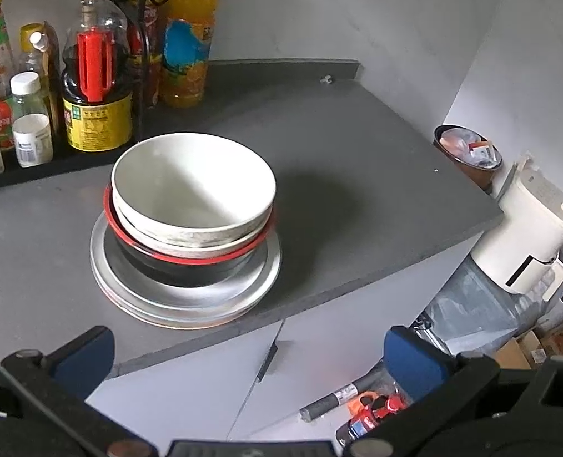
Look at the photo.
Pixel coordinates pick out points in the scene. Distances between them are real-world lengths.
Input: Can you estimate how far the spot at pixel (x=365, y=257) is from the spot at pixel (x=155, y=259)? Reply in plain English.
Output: The actual distance between the spot at pixel (x=155, y=259) and the spot at pixel (x=365, y=257) is close to 29.8 cm.
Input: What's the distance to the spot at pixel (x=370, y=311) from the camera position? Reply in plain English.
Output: The estimated depth of the spot at pixel (x=370, y=311) from the camera is 67.7 cm.
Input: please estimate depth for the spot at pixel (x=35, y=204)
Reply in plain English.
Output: The camera sees the spot at pixel (x=35, y=204) at a depth of 46.5 cm.
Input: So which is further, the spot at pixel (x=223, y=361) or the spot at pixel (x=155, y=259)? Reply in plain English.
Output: Of the two, the spot at pixel (x=223, y=361) and the spot at pixel (x=155, y=259), the farther is the spot at pixel (x=223, y=361).
